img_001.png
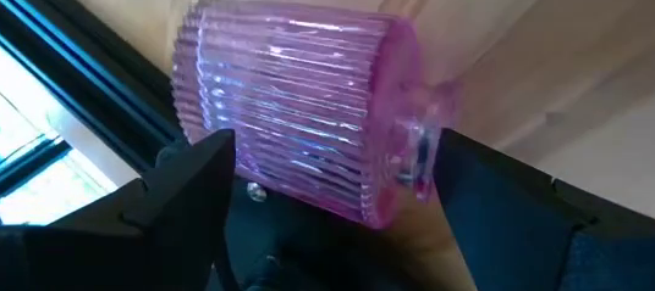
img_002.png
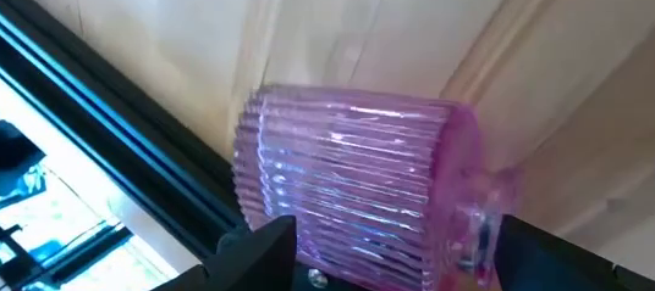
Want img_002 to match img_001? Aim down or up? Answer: down
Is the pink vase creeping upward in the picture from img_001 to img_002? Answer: no
